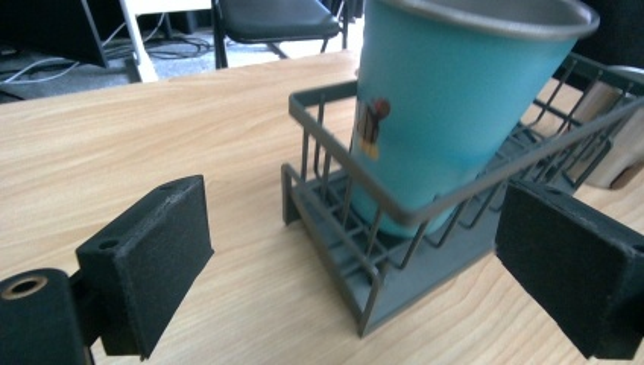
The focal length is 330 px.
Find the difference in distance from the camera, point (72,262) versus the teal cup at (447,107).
87 mm
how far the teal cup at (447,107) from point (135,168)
247 mm
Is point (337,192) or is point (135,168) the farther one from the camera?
point (135,168)
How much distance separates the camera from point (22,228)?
217 mm
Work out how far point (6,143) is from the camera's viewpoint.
275 mm
